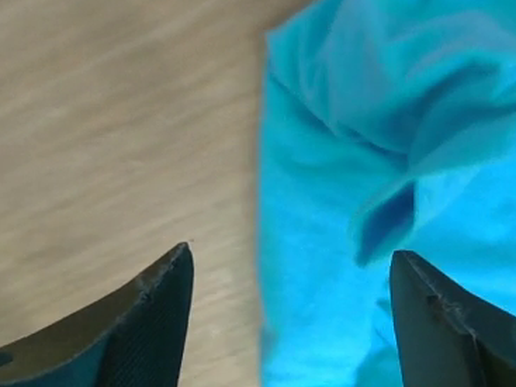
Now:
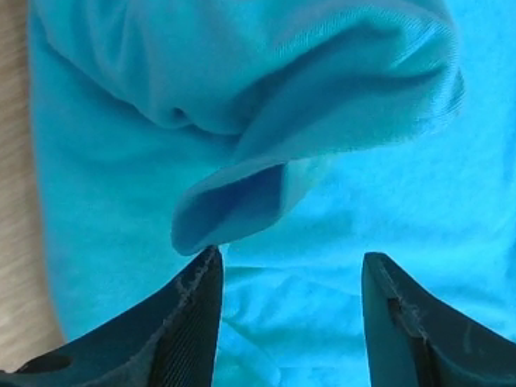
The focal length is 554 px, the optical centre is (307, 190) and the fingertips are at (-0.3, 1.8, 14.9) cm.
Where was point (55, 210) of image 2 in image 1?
[266, 197]
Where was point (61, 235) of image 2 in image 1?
[268, 218]
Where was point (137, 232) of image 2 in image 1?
[320, 222]
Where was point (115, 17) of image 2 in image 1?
[317, 58]
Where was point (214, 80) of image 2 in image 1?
[369, 106]
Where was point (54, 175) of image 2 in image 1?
[268, 171]
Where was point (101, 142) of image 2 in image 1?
[303, 150]
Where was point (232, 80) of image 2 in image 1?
[381, 106]
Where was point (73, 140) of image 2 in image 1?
[284, 146]
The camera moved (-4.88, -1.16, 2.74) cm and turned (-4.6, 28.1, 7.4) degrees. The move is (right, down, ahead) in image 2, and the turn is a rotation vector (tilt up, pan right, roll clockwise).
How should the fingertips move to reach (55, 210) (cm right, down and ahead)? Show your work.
Match in image 1: (266, 197)
Lens distortion: small
Without the rotation = (266, 197) rotated by (4.6, -28.1, -7.4) degrees = (-45, 175)
Disparity in x = -45 - 55 = -100 px
Pixels from centre = -45 - 307 = -352 px
Depth = (focal length * move right - pixels from centre * move ahead) / disparity = (554 * (-4.88) - (-352) * 2.74) / (-100) = (-2703.52 - (-964.48)) / (-100) = -1739.04 / (-100) = 17.4 cm
Right of the camera = (x - centre x) * depth / focal length = (55 - 307) * 17.4 / 554 = -7.9 cm
Down from the camera = (y - centre y) * depth / focal length = (210 - 190) * 17.4 / 554 = 0.6 cm
From the fingertips = (right, down, depth) - fingertips = (-7.9, 0.6, 17.4) - (-0.3, 1.8, 14.9) = (-7.6, -1.2, 2.5) cm
If I closed now, would that point be between the fingertips? no
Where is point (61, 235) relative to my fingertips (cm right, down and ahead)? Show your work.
Match in image 1: (268, 218)
Lens distortion: small
Without the rotation = (268, 218) rotated by (4.6, -28.1, -7.4) degrees = (-38, 199)
Disparity in x = -38 - 61 = -99 px
Pixels from centre = -38 - 307 = -345 px
Depth = (focal length * move right - pixels from centre * move ahead) / disparity = (554 * (-4.88) - (-345) * 2.74) / (-99) = (-2703.52 - (-945.3)) / (-99) = -1758.22 / (-99) = 17.8 cm
Right of the camera = (x - centre x) * depth / focal length = (61 - 307) * 17.8 / 554 = -7.9 cm
Down from the camera = (y - centre y) * depth / focal length = (235 - 190) * 17.8 / 554 = 1.4 cm
From the fingertips = (right, down, depth) - fingertips = (-7.9, 1.4, 17.8) - (-0.3, 1.8, 14.9) = (-7.6, -0.4, 2.9) cm
If I closed now, would that point be between the fingertips? no
